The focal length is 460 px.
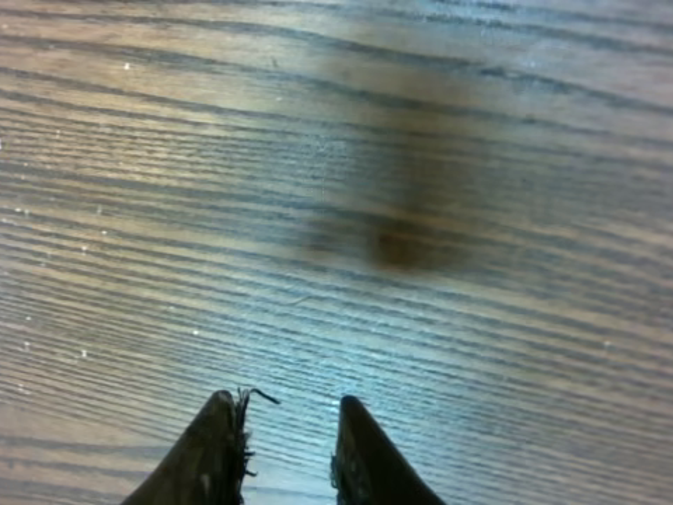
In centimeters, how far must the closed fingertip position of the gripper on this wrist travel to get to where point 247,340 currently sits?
4.5

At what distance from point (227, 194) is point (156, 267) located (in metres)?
0.03

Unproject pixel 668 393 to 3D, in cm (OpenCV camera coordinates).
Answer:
(8.5, 3.6, 12.3)

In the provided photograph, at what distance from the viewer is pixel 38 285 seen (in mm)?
138

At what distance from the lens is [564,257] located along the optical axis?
0.378 ft

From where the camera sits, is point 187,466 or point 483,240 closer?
point 187,466

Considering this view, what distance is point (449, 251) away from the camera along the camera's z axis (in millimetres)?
118

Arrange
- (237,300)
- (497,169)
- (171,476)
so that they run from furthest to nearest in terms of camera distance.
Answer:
1. (237,300)
2. (497,169)
3. (171,476)

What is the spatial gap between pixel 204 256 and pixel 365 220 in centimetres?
4.7

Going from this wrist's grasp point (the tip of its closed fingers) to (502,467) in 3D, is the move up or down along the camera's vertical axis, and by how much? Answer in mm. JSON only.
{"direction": "down", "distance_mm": 29}

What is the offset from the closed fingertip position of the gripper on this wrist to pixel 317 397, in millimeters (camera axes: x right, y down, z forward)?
(3, 10, 43)

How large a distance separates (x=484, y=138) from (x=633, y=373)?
0.238ft

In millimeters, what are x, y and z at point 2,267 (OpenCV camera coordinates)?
(-108, 5, 138)

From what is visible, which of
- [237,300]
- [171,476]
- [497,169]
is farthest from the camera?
[237,300]

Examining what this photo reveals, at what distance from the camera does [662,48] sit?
99mm

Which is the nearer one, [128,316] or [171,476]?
[171,476]

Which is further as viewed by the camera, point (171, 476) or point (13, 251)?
point (13, 251)

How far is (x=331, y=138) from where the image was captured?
0.370 ft

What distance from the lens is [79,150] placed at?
0.12 meters

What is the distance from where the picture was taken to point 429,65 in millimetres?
105

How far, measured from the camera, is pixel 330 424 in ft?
0.46

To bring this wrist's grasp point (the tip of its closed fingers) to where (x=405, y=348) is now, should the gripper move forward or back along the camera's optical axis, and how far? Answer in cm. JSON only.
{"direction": "forward", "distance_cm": 3.4}

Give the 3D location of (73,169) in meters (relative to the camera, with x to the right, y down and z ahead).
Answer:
(-0.075, -0.024, 0.124)

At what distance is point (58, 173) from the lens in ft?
0.41

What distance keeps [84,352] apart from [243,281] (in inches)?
2.53

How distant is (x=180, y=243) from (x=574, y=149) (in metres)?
0.10

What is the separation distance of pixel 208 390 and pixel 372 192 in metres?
0.08
